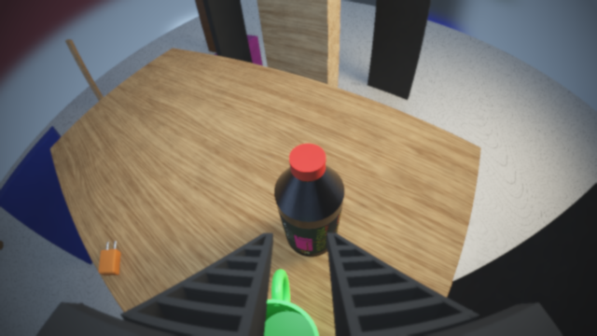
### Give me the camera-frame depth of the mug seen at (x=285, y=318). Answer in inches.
10.1

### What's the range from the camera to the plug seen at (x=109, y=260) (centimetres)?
28.8

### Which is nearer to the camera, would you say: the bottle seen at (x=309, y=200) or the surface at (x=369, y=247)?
bottle seen at (x=309, y=200)

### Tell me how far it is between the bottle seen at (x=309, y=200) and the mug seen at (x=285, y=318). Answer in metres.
0.162

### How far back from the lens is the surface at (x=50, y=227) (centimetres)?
86.0

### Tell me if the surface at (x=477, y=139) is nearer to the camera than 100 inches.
yes

